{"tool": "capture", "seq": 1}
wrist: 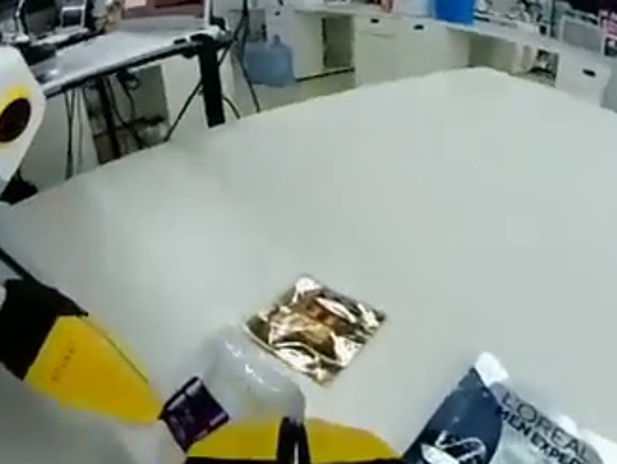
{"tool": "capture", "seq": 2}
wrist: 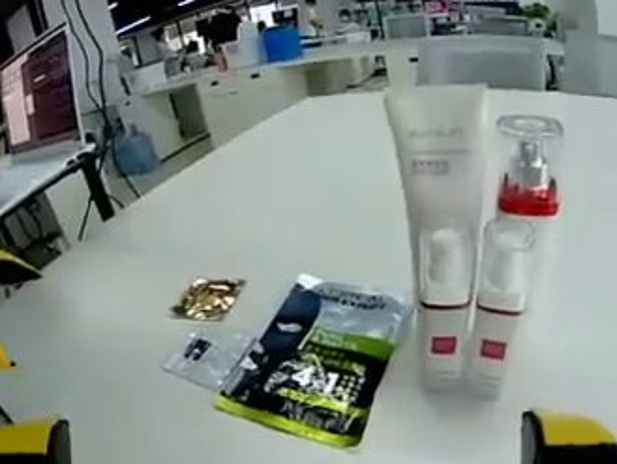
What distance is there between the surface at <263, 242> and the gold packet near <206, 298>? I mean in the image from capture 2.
Just about 10.7 cm.
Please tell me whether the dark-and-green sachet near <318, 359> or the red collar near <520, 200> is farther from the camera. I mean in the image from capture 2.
The more distant is the dark-and-green sachet.
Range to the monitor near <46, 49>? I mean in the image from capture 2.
It's about 55.9 cm away.
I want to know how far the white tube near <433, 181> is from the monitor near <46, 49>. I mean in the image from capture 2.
Around 72.5 cm.
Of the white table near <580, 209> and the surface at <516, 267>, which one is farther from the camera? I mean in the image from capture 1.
It's the white table near <580, 209>.
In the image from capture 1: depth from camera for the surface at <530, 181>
Approximately 38.3 cm.
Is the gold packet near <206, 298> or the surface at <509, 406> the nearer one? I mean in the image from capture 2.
Should be the surface at <509, 406>.
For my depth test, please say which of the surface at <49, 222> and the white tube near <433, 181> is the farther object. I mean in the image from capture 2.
It would be the surface at <49, 222>.
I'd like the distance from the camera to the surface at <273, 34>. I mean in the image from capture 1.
It's 332.6 cm away.
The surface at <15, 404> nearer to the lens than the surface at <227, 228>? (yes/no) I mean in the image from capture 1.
Yes
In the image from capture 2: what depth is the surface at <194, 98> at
The depth is 362.7 cm.
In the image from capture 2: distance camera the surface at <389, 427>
It's 23.0 cm away.
